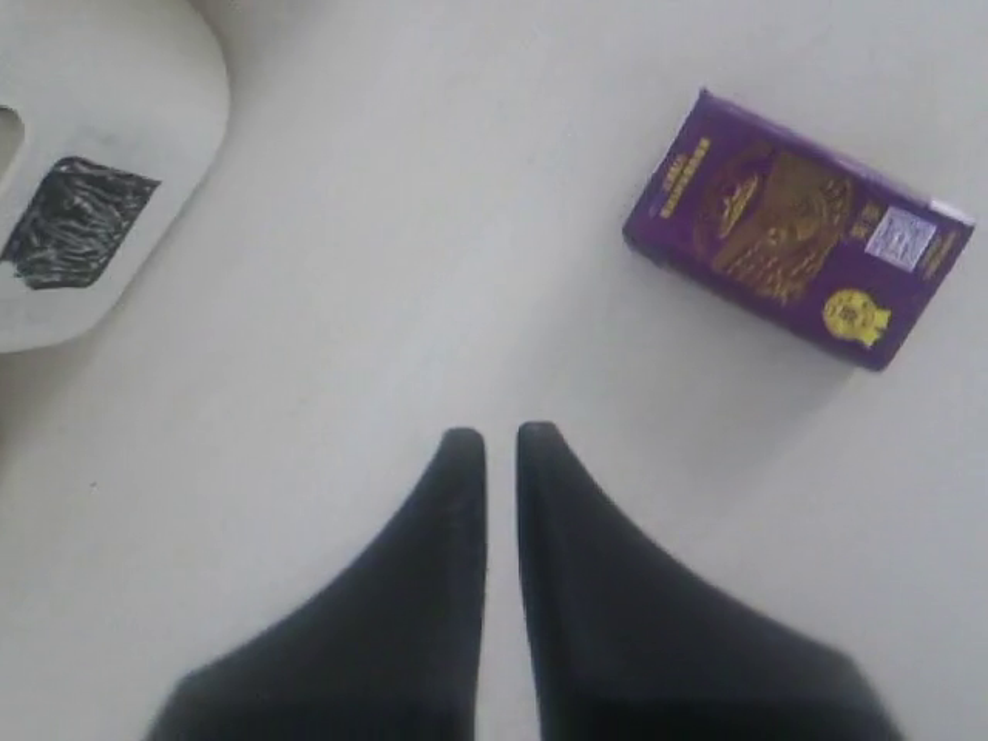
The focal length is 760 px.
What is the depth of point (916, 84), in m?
0.246
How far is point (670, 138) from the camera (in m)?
0.265
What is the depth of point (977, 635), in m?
0.073
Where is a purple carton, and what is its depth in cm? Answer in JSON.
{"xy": [794, 230], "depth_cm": 21.7}
